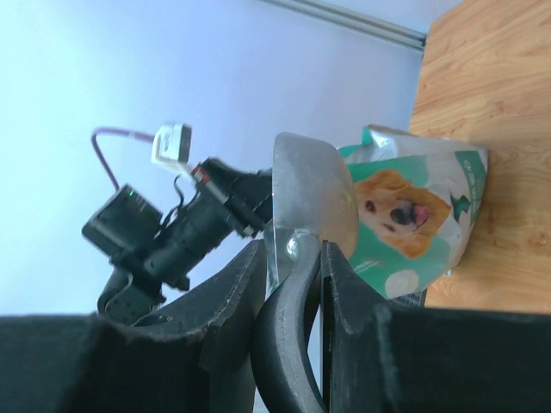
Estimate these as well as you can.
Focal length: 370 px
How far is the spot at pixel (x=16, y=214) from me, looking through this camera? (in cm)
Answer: 79.5 cm
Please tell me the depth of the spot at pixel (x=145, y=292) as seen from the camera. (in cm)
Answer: 43.2 cm
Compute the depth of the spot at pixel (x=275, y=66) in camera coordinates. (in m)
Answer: 0.844 m
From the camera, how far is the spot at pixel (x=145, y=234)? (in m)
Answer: 0.415 m
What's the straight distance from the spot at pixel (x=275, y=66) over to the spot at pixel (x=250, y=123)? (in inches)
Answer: 5.6 in
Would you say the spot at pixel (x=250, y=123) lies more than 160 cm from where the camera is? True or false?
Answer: false
